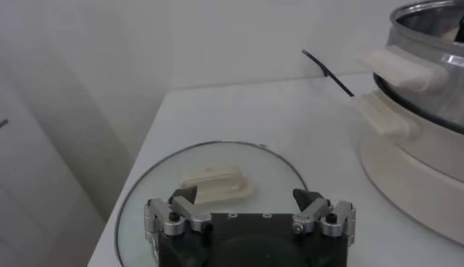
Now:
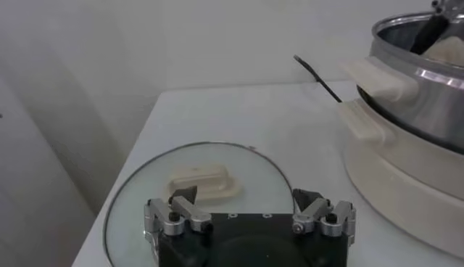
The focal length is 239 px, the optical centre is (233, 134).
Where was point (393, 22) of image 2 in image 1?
[411, 9]
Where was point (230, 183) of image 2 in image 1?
[243, 183]
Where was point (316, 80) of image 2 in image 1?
[325, 75]
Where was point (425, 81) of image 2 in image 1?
[453, 68]
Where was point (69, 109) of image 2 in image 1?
[75, 112]
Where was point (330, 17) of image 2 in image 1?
[339, 10]
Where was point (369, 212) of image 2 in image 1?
[390, 209]
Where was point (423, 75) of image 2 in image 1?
[450, 62]
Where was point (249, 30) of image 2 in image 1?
[255, 26]
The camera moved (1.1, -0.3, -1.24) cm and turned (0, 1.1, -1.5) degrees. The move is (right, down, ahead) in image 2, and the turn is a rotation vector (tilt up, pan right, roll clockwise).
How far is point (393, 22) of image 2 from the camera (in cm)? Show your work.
In image 1: (411, 9)
Lens distortion: small
Without the rotation = (411, 9) rotated by (0, -1.1, 1.5) degrees = (407, 15)
Parallax in x = 407 - 393 = 14 px
Pixels from centre = 407 - 233 = 174 px
Depth = (focal length * move right - pixels from centre * move ahead) / parallax = (239 * 1.1 - 174 * (-1.24)) / 14 = (262.9 - (-215.76)) / 14 = 478.66 / 14 = 34.2 cm
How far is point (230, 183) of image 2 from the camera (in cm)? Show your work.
In image 1: (243, 183)
Lens distortion: small
Without the rotation = (243, 183) rotated by (0, -1.1, 1.5) degrees = (237, 183)
Parallax in x = 237 - 230 = 7 px, too small to triangulate
Depth by eye ~ 34.9 cm
